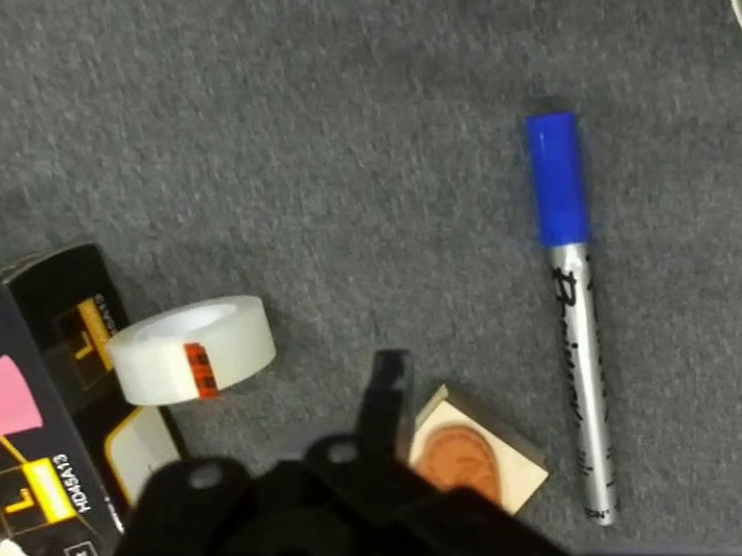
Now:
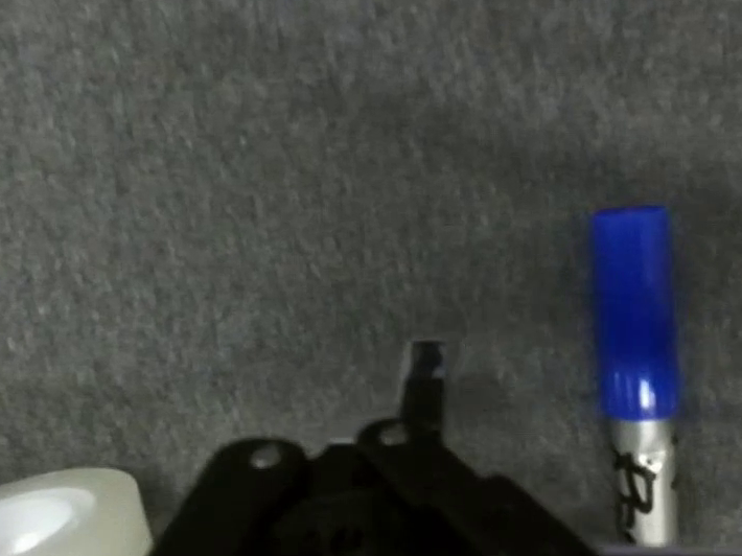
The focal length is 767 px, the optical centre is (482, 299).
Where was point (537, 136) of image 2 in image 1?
[492, 72]
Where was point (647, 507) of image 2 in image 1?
[572, 301]
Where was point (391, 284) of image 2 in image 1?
[407, 171]
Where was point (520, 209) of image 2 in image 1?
[485, 119]
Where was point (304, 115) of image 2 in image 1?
[350, 67]
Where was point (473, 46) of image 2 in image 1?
[450, 18]
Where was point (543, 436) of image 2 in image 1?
[509, 266]
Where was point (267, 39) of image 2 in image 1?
[325, 21]
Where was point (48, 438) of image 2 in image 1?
[202, 278]
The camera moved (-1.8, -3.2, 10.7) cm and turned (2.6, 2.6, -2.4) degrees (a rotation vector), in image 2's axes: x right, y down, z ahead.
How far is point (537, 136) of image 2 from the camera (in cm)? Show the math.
Same point in image 1: (492, 72)
Lens distortion: small
Corrected for the turn = (492, 72) rotated by (-2.6, -2.6, 2.4) degrees = (466, 109)
Shift in x = 466 − 537 = -71 px
Pixels from centre = 466 − 482 = -16 px
Depth = (focal length × move right − pixels from centre × move ahead) / shift = (767 × (-1.8) − (-16) × 10.7) / (-71) = (-1380.6 − (-171.2)) / (-71) = -1209.4 / (-71) = 17.0 cm
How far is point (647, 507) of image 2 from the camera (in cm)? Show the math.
Same point in image 1: (572, 301)
Lens distortion: small
Corrected for the turn = (572, 301) rotated by (-2.6, -2.6, 2.4) degrees = (536, 339)
Shift in y = 339 − 507 = -168 px
Pixels from centre = 339 − 299 = 40 px
Depth = (focal length × move down − pixels from centre × move ahead) / shift = (767 × (-3.2) − 40 × 10.7) / (-168) = (-2454.4 − 428) / (-168) = -2882.4 / (-168) = 17.2 cm
